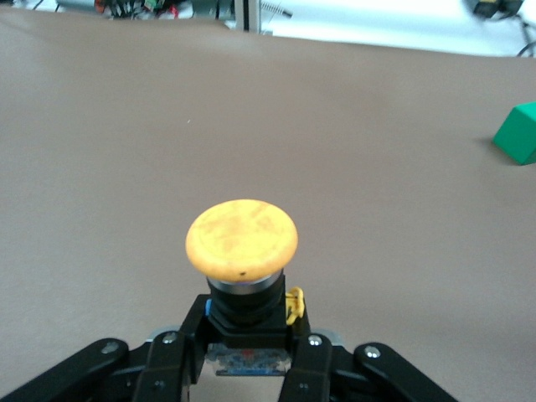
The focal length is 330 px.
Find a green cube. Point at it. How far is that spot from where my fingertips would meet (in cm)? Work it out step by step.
Where the fingertips would meet: at (250, 327), depth: about 16.4 cm
Green cube: at (514, 138), depth: about 36.9 cm
Ahead = object depth - fingertip depth = 36.9 - 16.4 = 20.5 cm
Right of the fingertips: about 29.0 cm
Down from the fingertips: about -13.8 cm
Distance = sqrt(ahead^2 + right^2 + down^2) = sqrt(20.5^2 + 29.0^2 + (-13.8)^2) = 38.1 cm
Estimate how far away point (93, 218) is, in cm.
30.4
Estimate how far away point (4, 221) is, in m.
0.299
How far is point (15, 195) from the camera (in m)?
0.320
